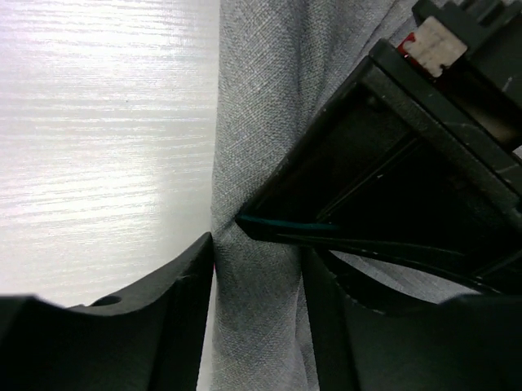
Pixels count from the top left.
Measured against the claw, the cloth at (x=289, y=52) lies right.
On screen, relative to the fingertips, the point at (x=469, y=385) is lower.
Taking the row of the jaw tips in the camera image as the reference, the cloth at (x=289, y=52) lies above it.
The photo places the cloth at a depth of 12.3 cm.
